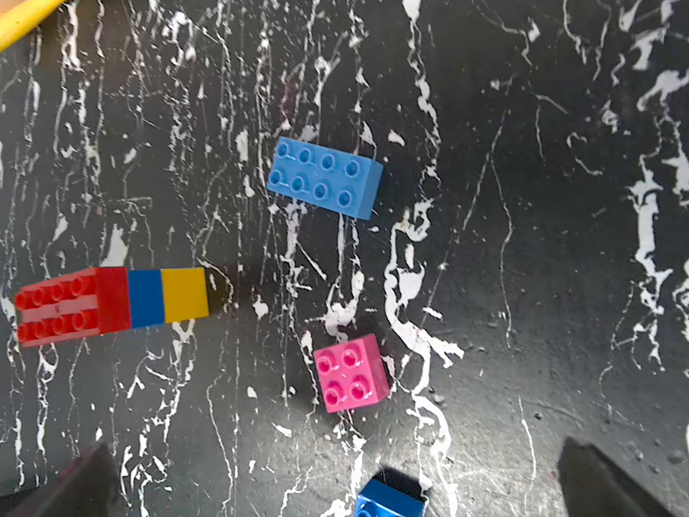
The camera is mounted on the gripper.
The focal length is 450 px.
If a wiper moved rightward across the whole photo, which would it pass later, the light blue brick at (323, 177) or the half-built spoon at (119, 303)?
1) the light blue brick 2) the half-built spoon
1)
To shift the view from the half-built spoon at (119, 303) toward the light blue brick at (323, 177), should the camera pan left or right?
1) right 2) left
1)
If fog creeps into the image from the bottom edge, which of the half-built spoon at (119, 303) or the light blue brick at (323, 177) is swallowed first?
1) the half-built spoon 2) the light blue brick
1)
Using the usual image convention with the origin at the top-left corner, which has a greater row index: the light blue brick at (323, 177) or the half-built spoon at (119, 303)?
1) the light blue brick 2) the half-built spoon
2)
